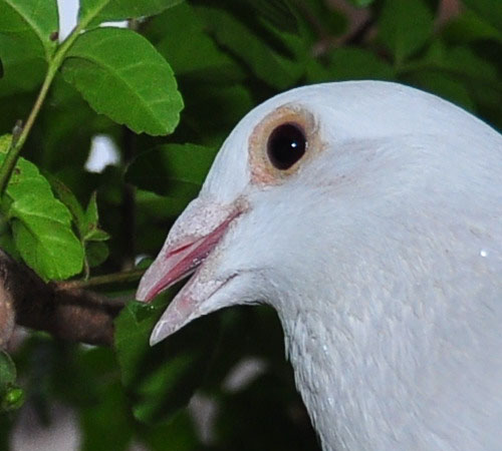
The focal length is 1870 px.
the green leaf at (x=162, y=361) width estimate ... 0.019 meters.
